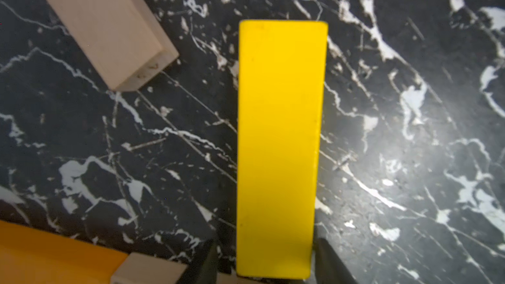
<question>In which lateral direction, left or right, does the orange plank at pixel 29,267 sit relative to the gripper?</question>
<answer>left</answer>
<question>The gripper must shift which way to line up with the tan plank at pixel 97,11, left or right?</question>
<answer>left</answer>
<question>how much do we shift the wrist sideways to center the fingers on the yellow plank at pixel 277,140
Use mm.</question>
<answer>right: 3</answer>
<question>Seen from my wrist camera, is the tan plank at pixel 97,11 above or below my line, and how far, in mm?</question>
<answer>up: 87</answer>
